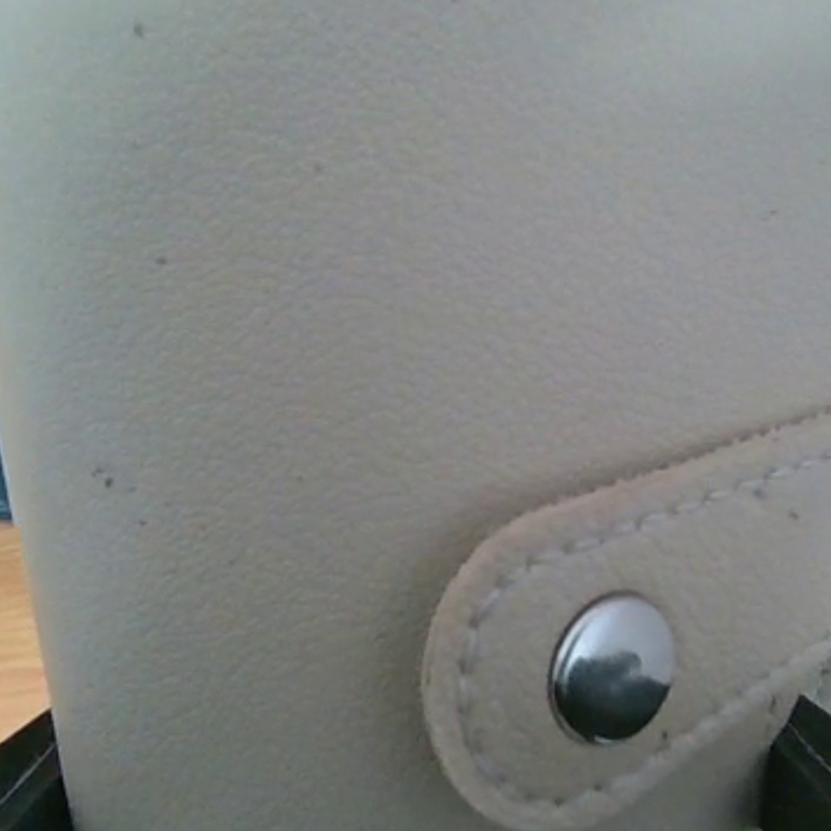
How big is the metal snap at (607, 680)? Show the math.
Real size ≈ 1.0 cm
Edge pixels: (578, 739), (646, 603)
Size in pixels = √((646 - 578)² + (739 - 603)²) = 152 px
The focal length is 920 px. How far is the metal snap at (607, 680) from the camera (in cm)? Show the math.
Depth = focal length × real size / size in pixels = 920 × 1.0 / 152 = 6.1 cm
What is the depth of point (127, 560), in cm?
6.1
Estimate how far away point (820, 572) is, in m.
0.069
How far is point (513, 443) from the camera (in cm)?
6.0
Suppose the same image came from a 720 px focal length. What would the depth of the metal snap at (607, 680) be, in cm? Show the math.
Depth = focal length × real size / size in pixels = 720 × 1.0 / 152 = 4.7 cm
